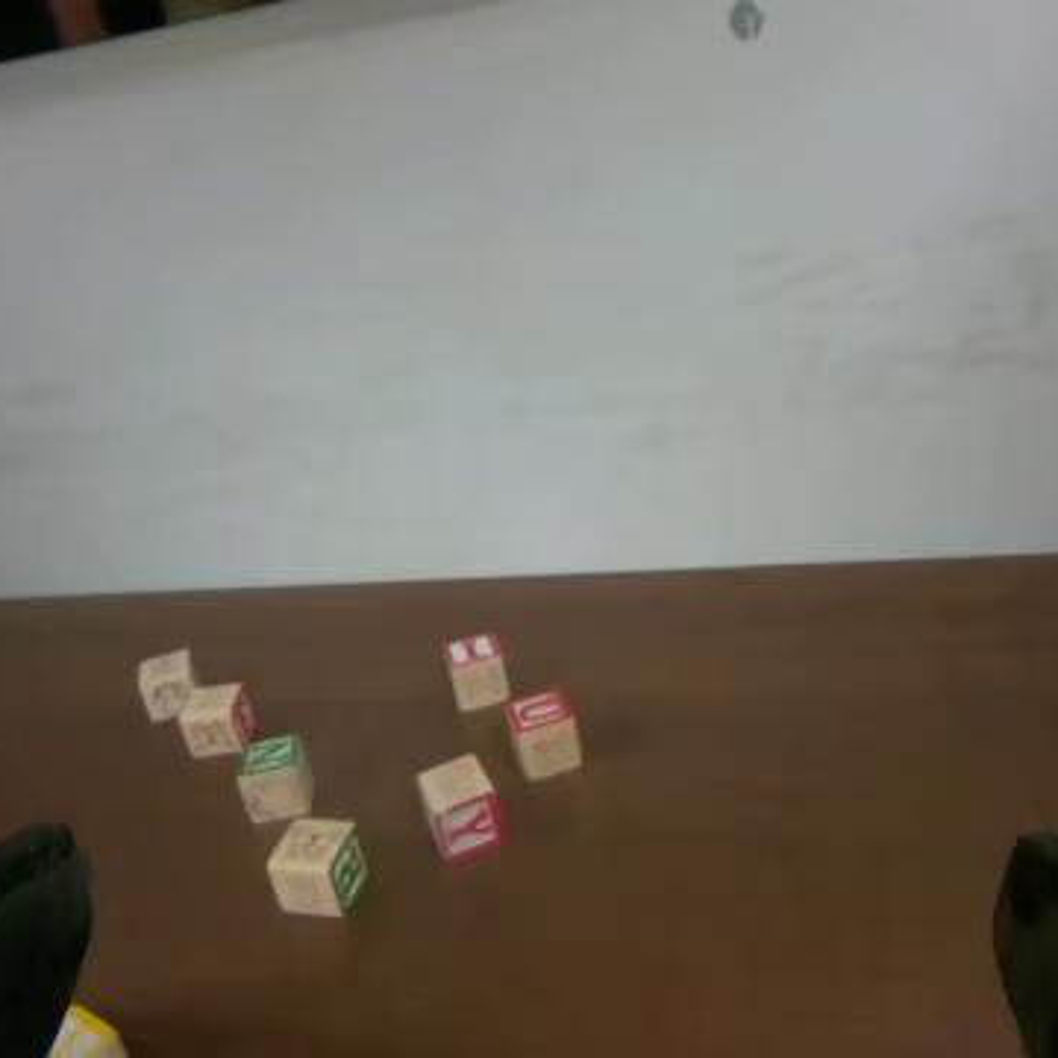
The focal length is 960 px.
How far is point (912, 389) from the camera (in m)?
0.585
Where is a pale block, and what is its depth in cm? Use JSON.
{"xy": [315, 865], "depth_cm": 40.7}
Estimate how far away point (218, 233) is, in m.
0.630
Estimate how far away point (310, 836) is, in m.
0.423
